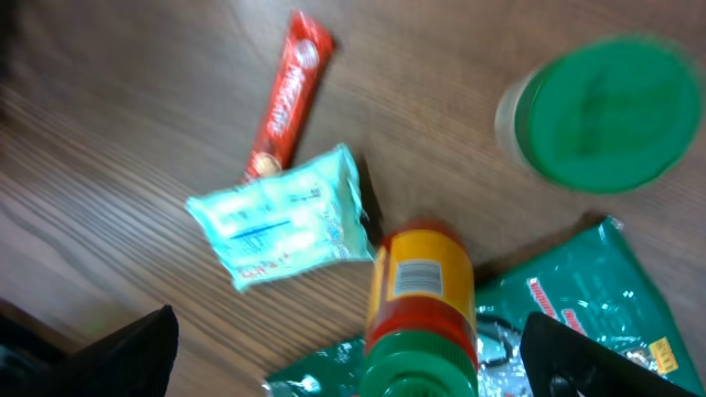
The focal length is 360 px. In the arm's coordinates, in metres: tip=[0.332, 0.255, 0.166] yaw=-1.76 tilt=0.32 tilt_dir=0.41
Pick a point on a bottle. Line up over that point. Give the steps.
Bottle: at (420, 334)
Going straight down, the gripper lands at: (393, 206)
Error right in the picture ~ 0.020 m
Error up in the picture ~ -0.019 m
Picture right, in the arm's axes = (cos(yaw), sin(yaw)) = (cos(-1.76), sin(-1.76)) = (-0.188, -0.982)
Picture up, in the arm's axes = (-sin(yaw), cos(yaw)) = (0.982, -0.188)
Move = error right * picture right + error up * picture up = 0.020 * (-0.188, -0.982) + (-0.019) * (0.982, -0.188) = (-0.022, -0.016) m
New position = tip + move = (0.332, 0.255) + (-0.022, -0.016) = (0.310, 0.239) m
Length of the move = sqrt((-0.022)**2 + (-0.016)**2) = 0.027 m
Already lined up (within 0.02 m)? 0.027 >= 0.02, so no
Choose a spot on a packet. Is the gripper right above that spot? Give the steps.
Packet: at (280, 222)
Going straight down, the gripper lands at: (393, 206)
Error right in the picture ~ -0.076 m
Error up in the picture ~ -0.008 m
Picture right, in the arm's axes = (cos(yaw), sin(yaw)) = (cos(-1.76), sin(-1.76)) = (-0.188, -0.982)
Picture up, in the arm's axes = (-sin(yaw), cos(yaw)) = (0.982, -0.188)
Move = error right * picture right + error up * picture up = -0.076 * (-0.188, -0.982) + (-0.008) * (0.982, -0.188) = (0.006, 0.076) m
New position = tip + move = (0.332, 0.255) + (0.006, 0.076) = (0.338, 0.331) m
Length of the move = sqrt(0.006**2 + 0.076**2) = 0.076 m
Lined up (within 0.02 m)? 0.076 >= 0.02, so no
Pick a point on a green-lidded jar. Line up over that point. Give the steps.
Green-lidded jar: at (597, 117)
Going straight down, the gripper lands at: (393, 206)
Error right in the picture ~ 0.091 m
Error up in the picture ~ 0.059 m
Picture right, in the arm's axes = (cos(yaw), sin(yaw)) = (cos(-1.76), sin(-1.76)) = (-0.188, -0.982)
Picture up, in the arm's axes = (-sin(yaw), cos(yaw)) = (0.982, -0.188)
Move = error right * picture right + error up * picture up = 0.091 * (-0.188, -0.982) + 0.059 * (0.982, -0.188) = (0.041, -0.100) m
New position = tip + move = (0.332, 0.255) + (0.041, -0.100) = (0.373, 0.155) m
Length of the move = sqrt(0.041**2 + (-0.100)**2) = 0.108 m
Already lined up (within 0.02 m)? 0.108 >= 0.02, so no
